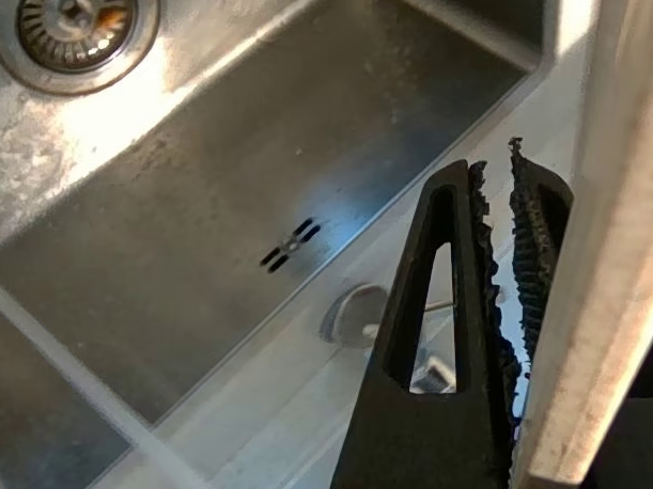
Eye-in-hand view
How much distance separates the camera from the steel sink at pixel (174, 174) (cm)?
57.4 cm
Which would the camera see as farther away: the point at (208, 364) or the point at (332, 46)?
The point at (332, 46)
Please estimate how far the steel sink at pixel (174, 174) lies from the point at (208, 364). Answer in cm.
16.1 cm
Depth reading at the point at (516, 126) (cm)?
58.5 cm
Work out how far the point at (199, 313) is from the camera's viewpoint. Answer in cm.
52.3 cm
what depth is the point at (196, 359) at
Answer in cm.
50.9 cm
